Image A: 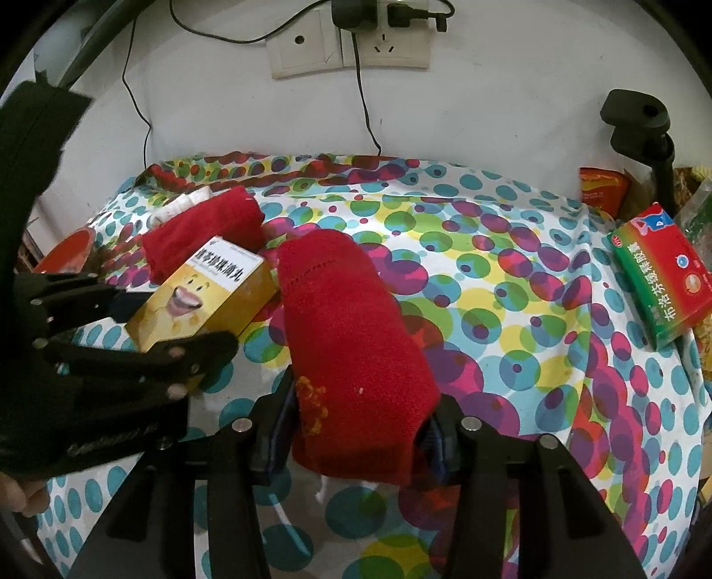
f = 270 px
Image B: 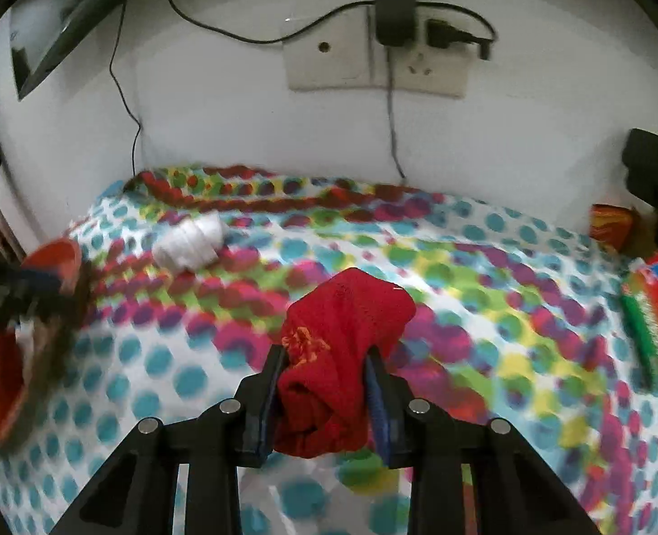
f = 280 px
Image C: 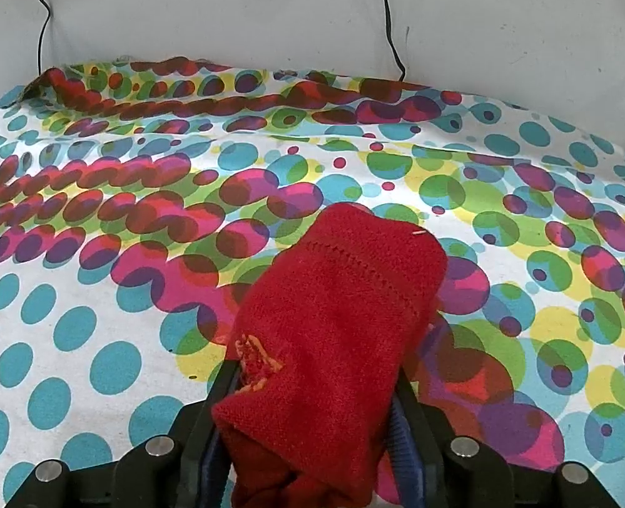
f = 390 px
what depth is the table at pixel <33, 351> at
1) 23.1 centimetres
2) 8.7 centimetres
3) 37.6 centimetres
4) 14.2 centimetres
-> 4)
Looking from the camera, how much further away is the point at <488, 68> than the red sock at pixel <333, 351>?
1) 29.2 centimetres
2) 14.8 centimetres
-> 2)
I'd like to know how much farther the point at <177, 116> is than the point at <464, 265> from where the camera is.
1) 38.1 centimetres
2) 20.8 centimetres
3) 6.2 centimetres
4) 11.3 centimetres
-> 4)
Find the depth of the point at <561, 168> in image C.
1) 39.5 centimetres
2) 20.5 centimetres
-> 2)
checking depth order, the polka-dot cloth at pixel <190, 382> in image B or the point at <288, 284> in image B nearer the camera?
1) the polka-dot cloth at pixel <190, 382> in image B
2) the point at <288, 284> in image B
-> 1)
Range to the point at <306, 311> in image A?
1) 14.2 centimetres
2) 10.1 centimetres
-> 2)
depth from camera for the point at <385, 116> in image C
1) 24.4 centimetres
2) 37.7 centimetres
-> 1)
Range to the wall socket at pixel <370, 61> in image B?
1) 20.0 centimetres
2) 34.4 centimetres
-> 1)
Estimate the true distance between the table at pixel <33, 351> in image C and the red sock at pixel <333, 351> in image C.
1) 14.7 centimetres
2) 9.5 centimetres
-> 1)
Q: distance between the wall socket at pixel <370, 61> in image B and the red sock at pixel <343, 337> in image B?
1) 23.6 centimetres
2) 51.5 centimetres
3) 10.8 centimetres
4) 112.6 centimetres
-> 1)
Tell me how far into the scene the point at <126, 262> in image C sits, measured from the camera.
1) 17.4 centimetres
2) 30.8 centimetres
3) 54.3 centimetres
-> 1)
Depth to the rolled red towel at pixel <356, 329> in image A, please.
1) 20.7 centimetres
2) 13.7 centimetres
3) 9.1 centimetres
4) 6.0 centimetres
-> 3)
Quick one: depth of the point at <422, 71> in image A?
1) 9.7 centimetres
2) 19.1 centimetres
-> 2)
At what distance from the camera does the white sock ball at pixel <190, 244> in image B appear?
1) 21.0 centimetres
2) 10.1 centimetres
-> 1)
